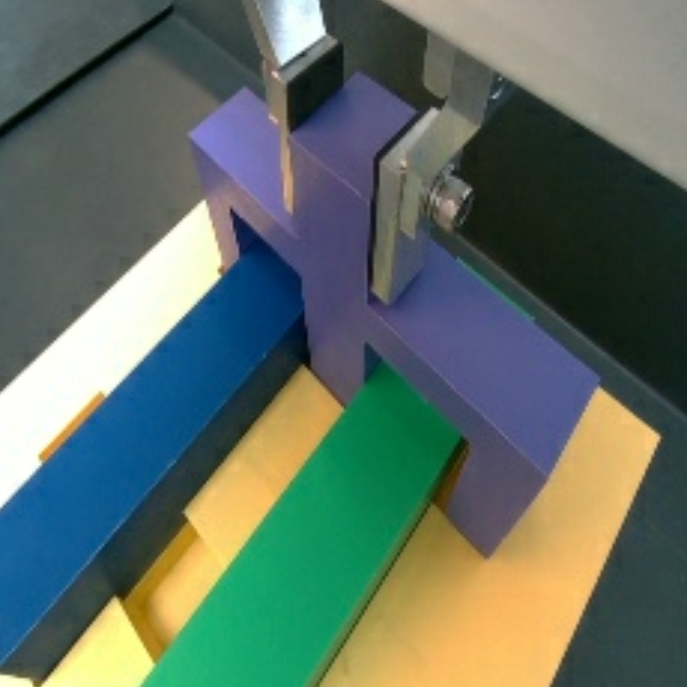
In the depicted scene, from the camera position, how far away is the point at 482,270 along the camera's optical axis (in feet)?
0.991

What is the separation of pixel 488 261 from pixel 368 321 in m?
0.176

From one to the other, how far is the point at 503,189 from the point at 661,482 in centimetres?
14.5

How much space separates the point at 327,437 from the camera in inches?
6.71

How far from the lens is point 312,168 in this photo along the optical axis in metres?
0.134

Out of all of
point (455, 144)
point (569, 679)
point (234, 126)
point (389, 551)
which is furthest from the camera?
point (569, 679)

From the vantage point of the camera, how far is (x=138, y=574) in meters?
0.186

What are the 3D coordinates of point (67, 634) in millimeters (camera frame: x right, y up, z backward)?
(-99, -79, -164)

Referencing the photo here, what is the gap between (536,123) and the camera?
251mm

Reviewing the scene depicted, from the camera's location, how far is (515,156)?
267mm

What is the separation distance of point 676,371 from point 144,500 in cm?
26.4

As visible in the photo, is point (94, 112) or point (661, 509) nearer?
point (661, 509)

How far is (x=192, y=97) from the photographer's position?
1.240 ft

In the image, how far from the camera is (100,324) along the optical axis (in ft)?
0.739

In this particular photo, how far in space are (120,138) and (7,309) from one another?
13.1 cm

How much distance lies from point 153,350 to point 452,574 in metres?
0.134

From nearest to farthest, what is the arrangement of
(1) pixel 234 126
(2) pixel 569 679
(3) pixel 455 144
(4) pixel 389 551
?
(3) pixel 455 144 < (4) pixel 389 551 < (1) pixel 234 126 < (2) pixel 569 679

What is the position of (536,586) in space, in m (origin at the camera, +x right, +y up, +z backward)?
(0.071, -0.067, -0.175)

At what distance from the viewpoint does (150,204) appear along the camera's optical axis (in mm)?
331

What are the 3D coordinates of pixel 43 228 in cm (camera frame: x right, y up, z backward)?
(-21.6, 6.2, -32.4)

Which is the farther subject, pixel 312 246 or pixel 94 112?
pixel 94 112

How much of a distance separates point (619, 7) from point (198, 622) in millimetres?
154
